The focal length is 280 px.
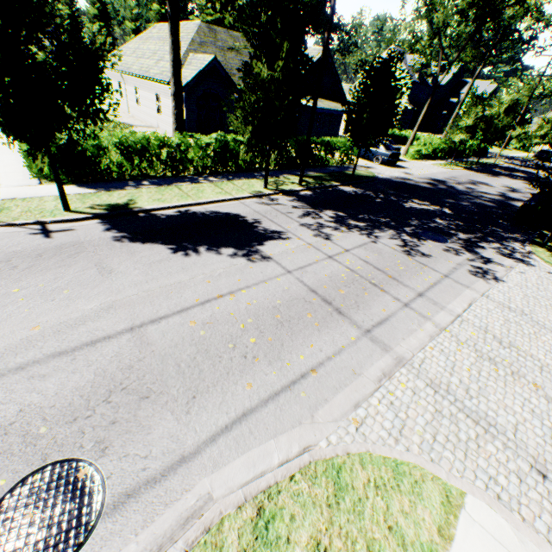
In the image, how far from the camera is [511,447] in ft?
14.5

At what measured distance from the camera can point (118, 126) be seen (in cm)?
2139

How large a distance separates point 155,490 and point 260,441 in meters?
1.42

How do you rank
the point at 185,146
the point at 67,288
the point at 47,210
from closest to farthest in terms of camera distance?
1. the point at 67,288
2. the point at 47,210
3. the point at 185,146

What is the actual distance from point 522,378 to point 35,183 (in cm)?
1569

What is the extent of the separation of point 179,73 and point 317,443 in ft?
55.1

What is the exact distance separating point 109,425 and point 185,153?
1178 centimetres

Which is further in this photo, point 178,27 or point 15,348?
point 178,27

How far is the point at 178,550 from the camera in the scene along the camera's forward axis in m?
2.92

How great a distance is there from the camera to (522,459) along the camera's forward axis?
14.0 ft

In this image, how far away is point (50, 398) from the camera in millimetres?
4109

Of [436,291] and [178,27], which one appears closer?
[436,291]

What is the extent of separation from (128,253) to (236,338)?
4222mm

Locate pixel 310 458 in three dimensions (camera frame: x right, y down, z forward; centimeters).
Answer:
(47, 253, 383)

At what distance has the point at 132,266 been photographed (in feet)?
23.1

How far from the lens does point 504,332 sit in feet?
22.3

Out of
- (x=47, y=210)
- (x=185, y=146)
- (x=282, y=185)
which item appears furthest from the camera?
(x=282, y=185)

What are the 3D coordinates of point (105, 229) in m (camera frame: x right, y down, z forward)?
(-5.17, -1.40, 8.38)

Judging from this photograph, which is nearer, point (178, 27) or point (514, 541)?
point (514, 541)

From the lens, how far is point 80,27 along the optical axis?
4600cm

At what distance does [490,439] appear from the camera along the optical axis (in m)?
4.46

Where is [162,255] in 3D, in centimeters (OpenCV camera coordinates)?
(-314, -56, 763)

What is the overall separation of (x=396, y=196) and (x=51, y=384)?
667 inches
